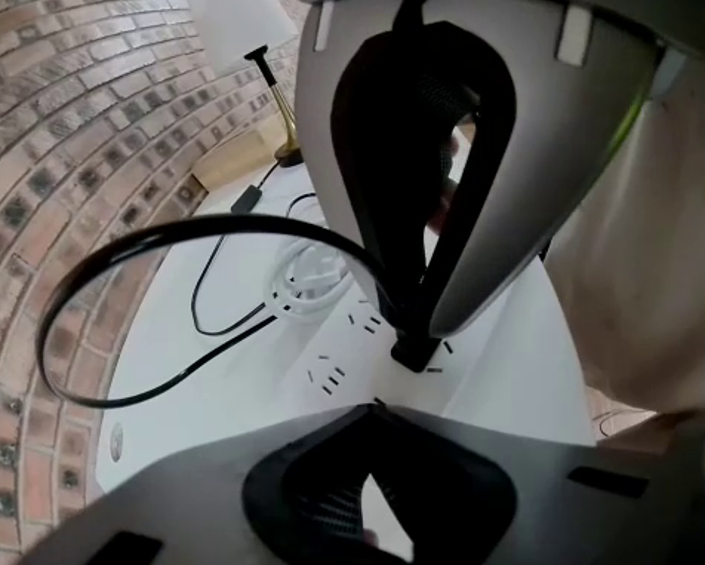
- please estimate depth for pixel (208, 301)
Use mm.
- 256 millimeters
- what is distance of pixel (562, 372) to the camera
Use mm.
- 97 millimeters
- Along the viewing direction, how far away is pixel (265, 414)? Use mm.
- 149 millimeters
- Let me know the depth of pixel (214, 353). Use mm.
- 203 millimeters
- distance from pixel (265, 380) to pixel (538, 178)? Use mm.
- 198 millimeters
- Tell me the distance from the viewpoint to pixel (265, 380). Use mm.
- 166 millimeters
- Need depth of pixel (450, 295) from the camera. Use mm.
- 68 millimeters
